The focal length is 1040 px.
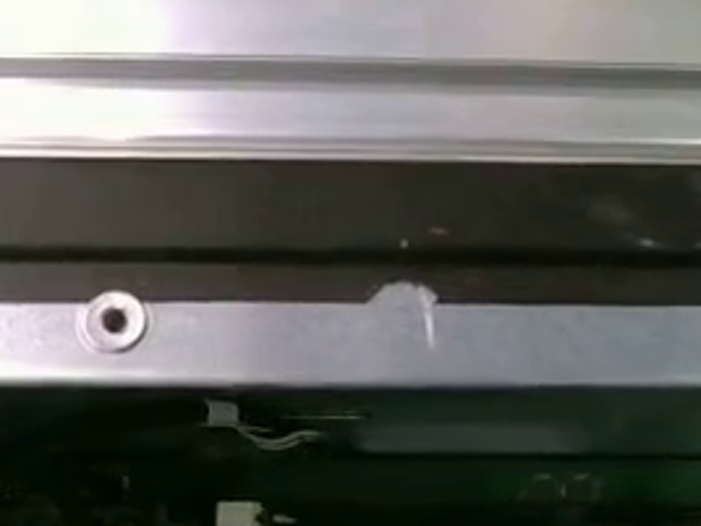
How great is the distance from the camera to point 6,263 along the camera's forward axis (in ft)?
0.283

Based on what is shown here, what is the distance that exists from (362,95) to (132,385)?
20.0cm

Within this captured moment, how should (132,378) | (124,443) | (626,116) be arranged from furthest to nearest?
(626,116)
(124,443)
(132,378)

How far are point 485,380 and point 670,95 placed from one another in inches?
8.35

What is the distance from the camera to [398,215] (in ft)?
0.280

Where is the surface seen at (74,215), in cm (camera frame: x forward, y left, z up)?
(8.6, 2.2, 0.4)

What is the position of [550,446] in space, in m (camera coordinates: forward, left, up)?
(0.227, -0.045, -0.041)

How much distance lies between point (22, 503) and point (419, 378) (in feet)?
0.565

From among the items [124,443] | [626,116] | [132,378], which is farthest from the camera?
[626,116]

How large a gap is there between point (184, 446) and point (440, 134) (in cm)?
10.6

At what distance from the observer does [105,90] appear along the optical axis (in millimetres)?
274

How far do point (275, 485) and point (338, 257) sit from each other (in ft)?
0.502

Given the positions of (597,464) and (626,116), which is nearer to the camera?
(597,464)

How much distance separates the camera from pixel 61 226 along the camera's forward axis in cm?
8.6

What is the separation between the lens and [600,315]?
0.084 m

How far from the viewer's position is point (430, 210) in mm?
85

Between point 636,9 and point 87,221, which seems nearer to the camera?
point 87,221

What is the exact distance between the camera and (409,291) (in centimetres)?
8.5

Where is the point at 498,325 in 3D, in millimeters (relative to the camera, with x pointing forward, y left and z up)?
(84, -12, -5)

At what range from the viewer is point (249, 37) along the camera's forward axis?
0.914 feet

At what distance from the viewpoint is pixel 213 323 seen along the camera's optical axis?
8.4 centimetres

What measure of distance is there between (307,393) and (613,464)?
15.7cm
